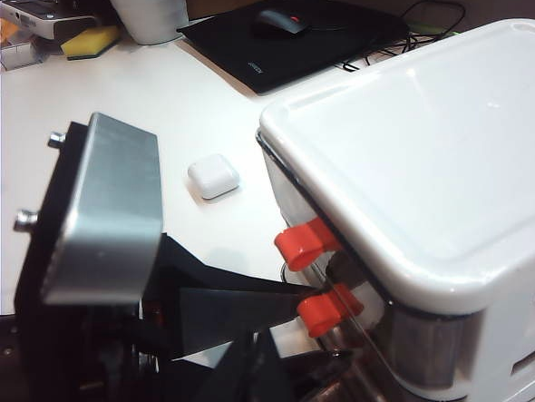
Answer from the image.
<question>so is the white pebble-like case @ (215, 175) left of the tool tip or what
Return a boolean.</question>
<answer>True</answer>
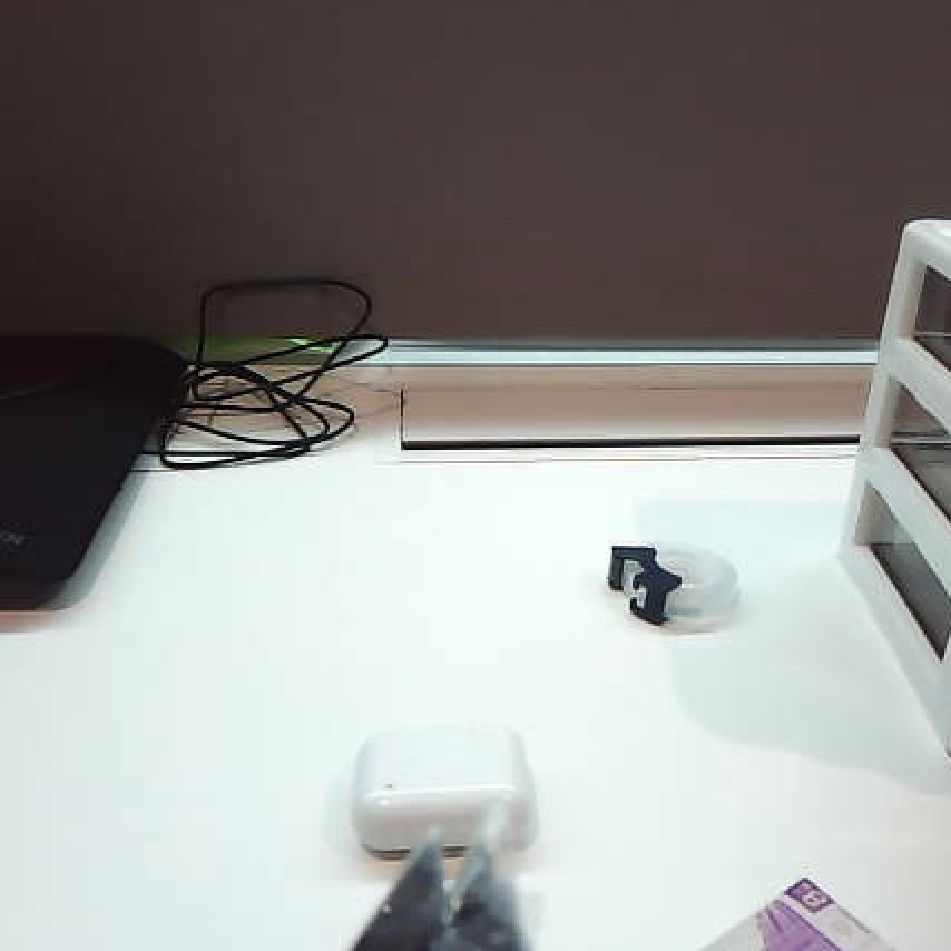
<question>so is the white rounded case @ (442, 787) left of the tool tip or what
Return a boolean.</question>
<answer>True</answer>
